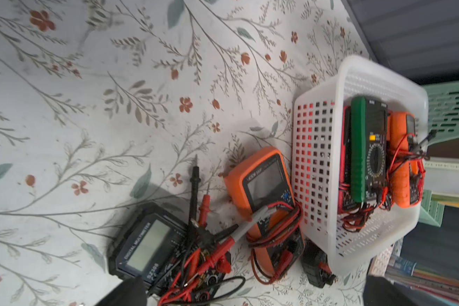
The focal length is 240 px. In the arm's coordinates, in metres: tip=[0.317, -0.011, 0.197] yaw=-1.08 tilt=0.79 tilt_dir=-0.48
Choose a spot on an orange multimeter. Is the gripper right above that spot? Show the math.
Orange multimeter: pixel (265, 182)
Spot straight below the gripper: (140, 207)
Gap right in the image ≈ 0.141 m
Gap up in the image ≈ 0.010 m
Image right, in the arm's axes = (cos(yaw), sin(yaw)) = (cos(-1.08), sin(-1.08)) = (0.471, -0.882)
Image up, in the arm's axes = (-sin(yaw), cos(yaw)) = (0.882, 0.471)
Move = gap right × image right + gap up × image up = 0.141 × (0.471, -0.882) + 0.010 × (0.882, 0.471) = (0.075, -0.120) m
Goal = tip + move = (0.317, -0.011) + (0.075, -0.120) = (0.392, -0.131) m
Length of the move = √(0.075² + (-0.120)²) = 0.142 m
Lined up (within 0.02 m)? 0.142 ≥ 0.02, so no
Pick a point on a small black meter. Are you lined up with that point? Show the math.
Small black meter: pixel (148, 241)
Spot straight below the gripper: (140, 207)
Gap right in the image ≈ 0.005 m
Gap up in the image ≈ -0.030 m
Image right, in the arm's axes = (cos(yaw), sin(yaw)) = (cos(-1.08), sin(-1.08)) = (0.471, -0.882)
Image up, in the arm's axes = (-sin(yaw), cos(yaw)) = (0.882, 0.471)
Move = gap right × image right + gap up × image up = 0.005 × (0.471, -0.882) + (-0.030) × (0.882, 0.471) = (-0.024, -0.019) m
Goal = tip + move = (0.317, -0.011) + (-0.024, -0.019) = (0.293, -0.030) m
Length of the move = √((-0.024)² + (-0.019)²) = 0.031 m
Lined up (within 0.02 m)? 0.031 ≥ 0.02, so no
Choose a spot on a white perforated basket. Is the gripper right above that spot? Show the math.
White perforated basket: pixel (384, 70)
Spot straight below the gripper: (140, 207)
Gap right in the image ≈ 0.305 m
Gap up in the image ≈ 0.153 m
Image right, in the arm's axes = (cos(yaw), sin(yaw)) = (cos(-1.08), sin(-1.08)) = (0.471, -0.882)
Image up, in the arm's axes = (-sin(yaw), cos(yaw)) = (0.882, 0.471)
Move = gap right × image right + gap up × image up = 0.305 × (0.471, -0.882) + 0.153 × (0.882, 0.471) = (0.279, -0.197) m
Goal = tip + move = (0.317, -0.011) + (0.279, -0.197) = (0.596, -0.208) m
Length of the move = √(0.279² + (-0.197)²) = 0.342 m
Lined up (within 0.02 m)? 0.342 ≥ 0.02, so no
